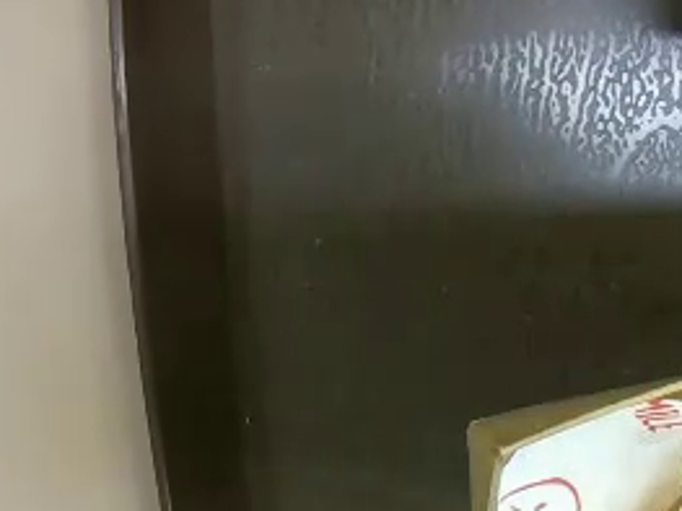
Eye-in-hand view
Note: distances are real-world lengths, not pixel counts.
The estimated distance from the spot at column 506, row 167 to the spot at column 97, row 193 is 10.9 centimetres.
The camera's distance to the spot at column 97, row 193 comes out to 24.9 centimetres.
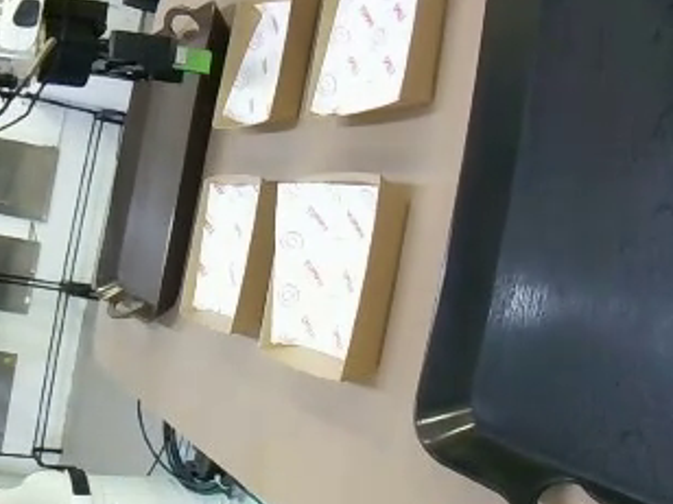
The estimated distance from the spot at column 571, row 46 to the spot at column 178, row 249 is 56.7 centimetres.
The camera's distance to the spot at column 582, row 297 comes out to 40.4 centimetres.
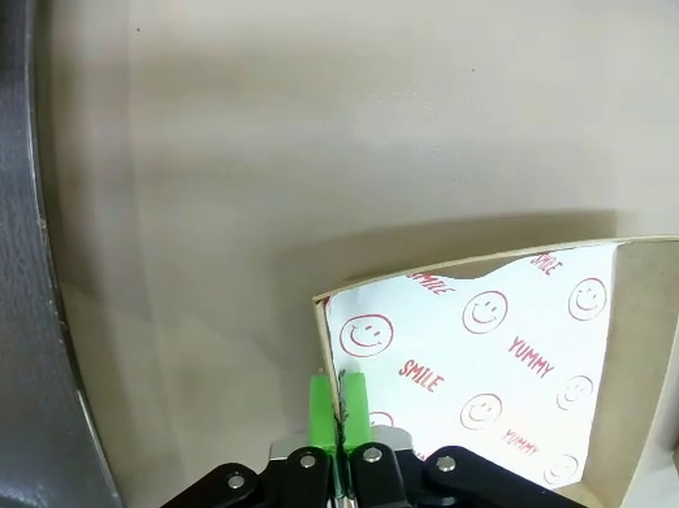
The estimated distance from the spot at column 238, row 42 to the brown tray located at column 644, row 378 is 19.2 centimetres.
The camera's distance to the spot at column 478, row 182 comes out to 15.1 centimetres.
